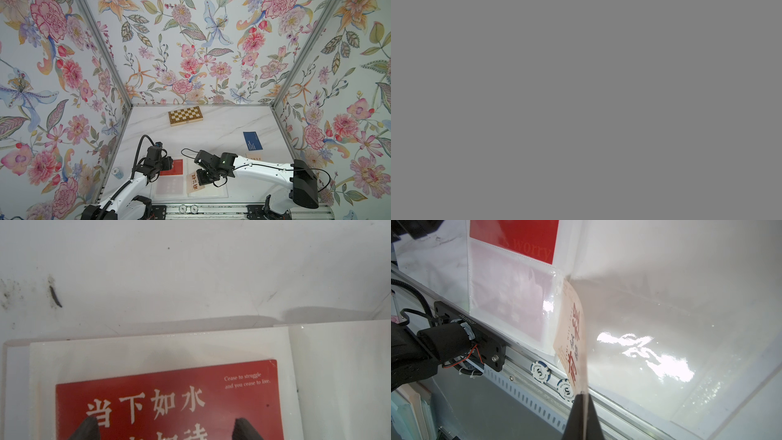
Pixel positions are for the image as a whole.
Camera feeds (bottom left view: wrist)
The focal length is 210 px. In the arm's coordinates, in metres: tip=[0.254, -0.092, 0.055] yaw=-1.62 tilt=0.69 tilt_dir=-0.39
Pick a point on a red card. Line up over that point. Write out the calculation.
Red card: pixel (247, 400)
Where the gripper would land: (159, 413)
Offset right in the picture ~ 0.061 m
Offset up in the picture ~ 0.004 m
Picture right, in the arm's axes = (cos(yaw), sin(yaw)) = (cos(-1.62), sin(-1.62)) = (-0.049, -0.999)
Picture up, in the arm's axes = (-sin(yaw), cos(yaw)) = (0.999, -0.049)
Move = offset right * picture right + offset up * picture up = 0.061 * (-0.049, -0.999) + 0.004 * (0.999, -0.049) = (0.001, -0.061) m
New position = tip + move = (0.254, -0.092) + (0.001, -0.061) = (0.255, -0.153) m
Distance to move = sqrt(0.001**2 + (-0.061)**2) = 0.061 m
Lined up before the move (within 0.02 m)? 0.061 >= 0.02, so no
